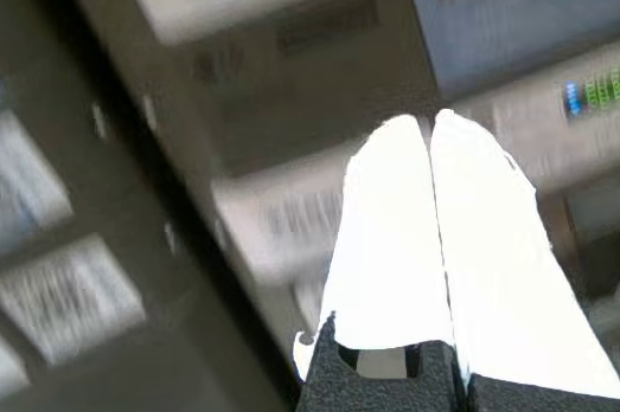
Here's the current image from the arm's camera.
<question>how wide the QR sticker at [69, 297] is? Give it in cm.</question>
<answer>10.3 centimeters</answer>
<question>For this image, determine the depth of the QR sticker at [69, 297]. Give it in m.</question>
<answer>0.674 meters</answer>
